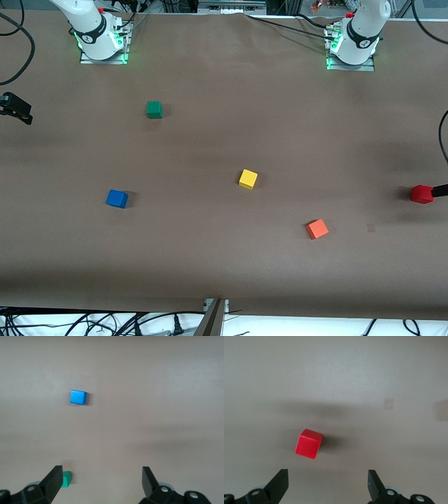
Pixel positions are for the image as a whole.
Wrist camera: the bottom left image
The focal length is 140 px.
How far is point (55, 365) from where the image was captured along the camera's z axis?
1.735ft

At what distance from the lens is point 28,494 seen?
0.324 ft

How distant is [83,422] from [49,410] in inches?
5.80

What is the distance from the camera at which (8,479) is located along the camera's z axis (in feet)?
1.982

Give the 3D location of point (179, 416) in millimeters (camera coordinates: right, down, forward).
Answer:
(280, -16, 565)

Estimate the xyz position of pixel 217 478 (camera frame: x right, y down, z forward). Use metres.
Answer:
(0.475, 0.265, 0.612)

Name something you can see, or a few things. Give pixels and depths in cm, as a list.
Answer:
- blue cube (78, 397): 50.2 cm

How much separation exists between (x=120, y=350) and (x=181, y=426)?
0.399 meters

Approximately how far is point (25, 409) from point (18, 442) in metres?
0.149

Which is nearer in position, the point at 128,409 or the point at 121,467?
the point at 128,409

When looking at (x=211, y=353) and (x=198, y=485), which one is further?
(x=198, y=485)

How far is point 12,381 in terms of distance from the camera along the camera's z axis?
53.7 centimetres

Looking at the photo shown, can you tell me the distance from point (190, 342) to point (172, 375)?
0.138 metres

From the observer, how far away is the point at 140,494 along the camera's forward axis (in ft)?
2.041

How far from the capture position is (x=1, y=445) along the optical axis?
1.897 feet

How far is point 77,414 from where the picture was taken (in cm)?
56.1

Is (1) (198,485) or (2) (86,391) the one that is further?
(1) (198,485)

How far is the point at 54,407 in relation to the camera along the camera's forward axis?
0.555m
